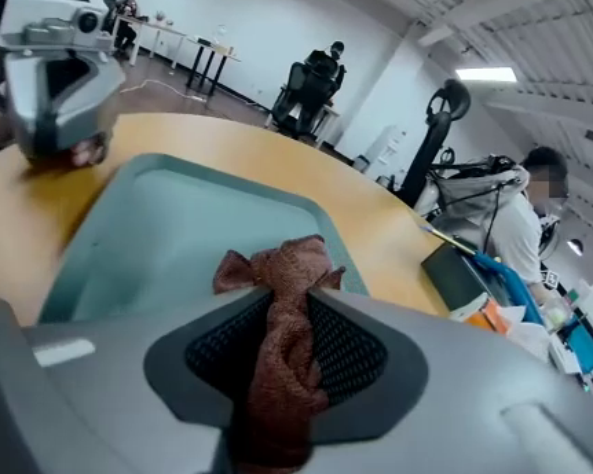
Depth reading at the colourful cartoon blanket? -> I can't find the colourful cartoon blanket in this picture.
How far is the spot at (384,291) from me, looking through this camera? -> Approximately 25.6 centimeters.
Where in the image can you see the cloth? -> (288,261)
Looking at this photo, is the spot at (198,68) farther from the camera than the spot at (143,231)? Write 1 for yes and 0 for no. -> 1
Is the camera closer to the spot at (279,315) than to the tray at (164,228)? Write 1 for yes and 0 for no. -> 1
